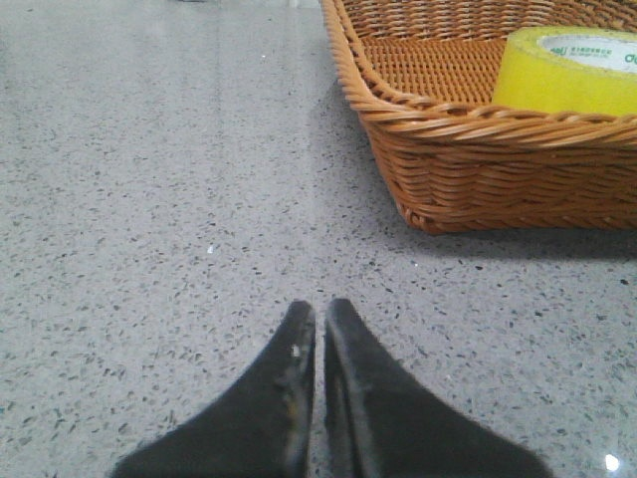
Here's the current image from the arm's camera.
Comparing the surface at (251,399) with the surface at (575,185), the object at greater depth is the surface at (575,185).
Between the surface at (68,225) and the surface at (571,50), the greater distance from the camera belongs to the surface at (571,50).
As for the surface at (94,413) and the surface at (207,178), the farther away is the surface at (207,178).
The surface at (394,292) lies at roughly 193 mm from the camera.
Measured in 3D, the distance from the surface at (251,399) to the surface at (571,50) is 298 mm.
